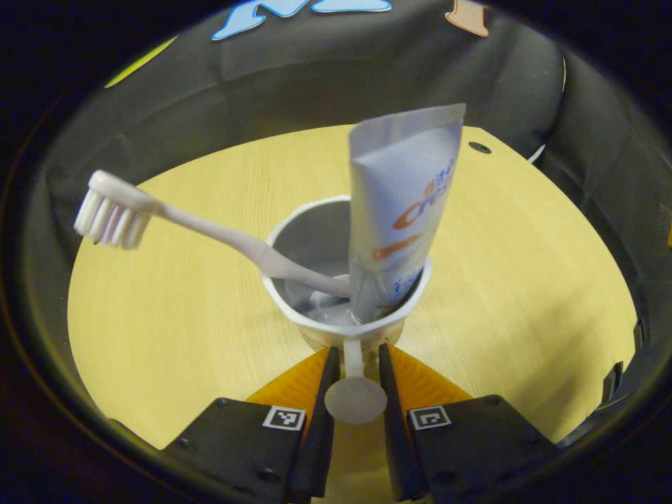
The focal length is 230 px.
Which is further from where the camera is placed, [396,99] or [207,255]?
[396,99]

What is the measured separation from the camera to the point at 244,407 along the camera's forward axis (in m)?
0.065

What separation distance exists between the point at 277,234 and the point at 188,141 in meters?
0.523

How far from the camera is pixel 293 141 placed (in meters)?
0.398

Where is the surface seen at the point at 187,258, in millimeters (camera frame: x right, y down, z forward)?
(-194, 8, 244)

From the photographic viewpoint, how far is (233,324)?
19.5cm

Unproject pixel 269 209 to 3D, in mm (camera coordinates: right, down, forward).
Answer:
(-88, -63, 280)

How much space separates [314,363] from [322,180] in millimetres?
270

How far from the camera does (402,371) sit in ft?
0.335

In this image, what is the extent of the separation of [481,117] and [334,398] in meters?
0.724

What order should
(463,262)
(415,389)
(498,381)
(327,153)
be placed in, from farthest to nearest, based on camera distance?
(327,153) → (463,262) → (498,381) → (415,389)

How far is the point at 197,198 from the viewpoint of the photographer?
30.7cm

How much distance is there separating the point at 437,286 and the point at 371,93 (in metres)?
0.486

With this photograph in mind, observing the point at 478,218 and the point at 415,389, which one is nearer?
the point at 415,389

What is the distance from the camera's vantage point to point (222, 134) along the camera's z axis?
41.6 cm

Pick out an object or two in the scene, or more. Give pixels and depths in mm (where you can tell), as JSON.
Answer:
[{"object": "toothpaste tube", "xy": [400, 210]}, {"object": "cup", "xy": [309, 237]}, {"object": "wooden desktop", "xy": [522, 280], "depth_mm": 199}, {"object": "toothbrush", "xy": [253, 249]}]

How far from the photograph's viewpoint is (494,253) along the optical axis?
8.82 inches

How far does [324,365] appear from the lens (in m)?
0.117
